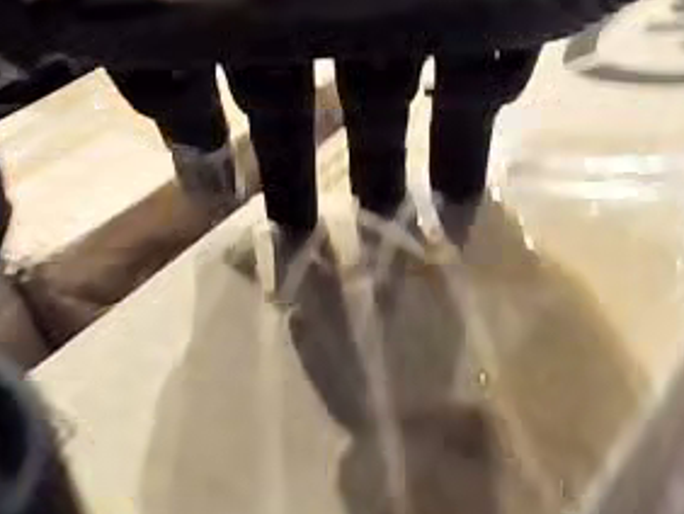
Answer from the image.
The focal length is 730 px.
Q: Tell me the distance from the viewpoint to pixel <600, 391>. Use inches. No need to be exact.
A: 5 inches
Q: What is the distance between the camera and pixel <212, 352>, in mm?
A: 135 millimeters
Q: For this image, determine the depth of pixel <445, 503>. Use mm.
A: 115 millimeters
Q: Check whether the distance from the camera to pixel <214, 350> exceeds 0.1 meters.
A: yes
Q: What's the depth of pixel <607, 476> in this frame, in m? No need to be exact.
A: 0.12 meters
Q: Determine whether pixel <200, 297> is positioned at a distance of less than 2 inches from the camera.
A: no
